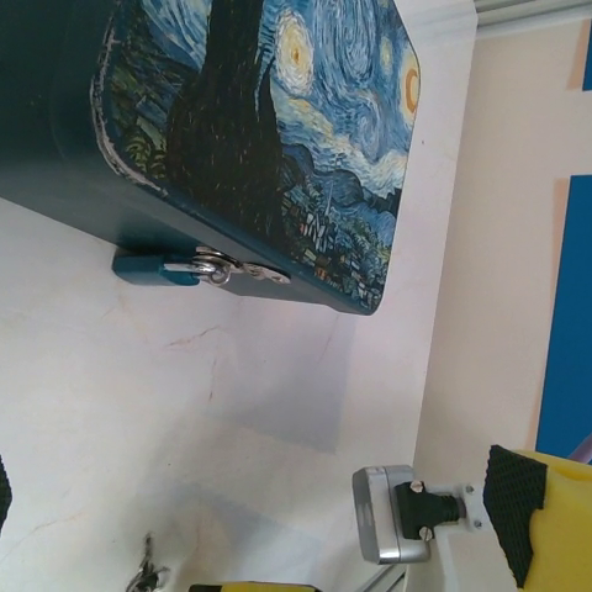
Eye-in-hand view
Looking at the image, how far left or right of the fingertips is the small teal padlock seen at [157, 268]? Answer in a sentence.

Taken left-right from the claw, the small teal padlock seen at [157, 268] is located 3.1 centimetres to the left.

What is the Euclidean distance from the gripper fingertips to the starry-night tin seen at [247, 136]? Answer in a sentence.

Measured at the fingertips, my distance to the starry-night tin seen at [247, 136] is 8.5 centimetres.

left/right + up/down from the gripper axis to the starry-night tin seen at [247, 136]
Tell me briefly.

Go 0.1 centimetres to the right and 5.4 centimetres up.

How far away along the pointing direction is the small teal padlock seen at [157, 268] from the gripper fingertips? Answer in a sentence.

The gripper's remaining advance to be level with the small teal padlock seen at [157, 268] is 9.5 centimetres.

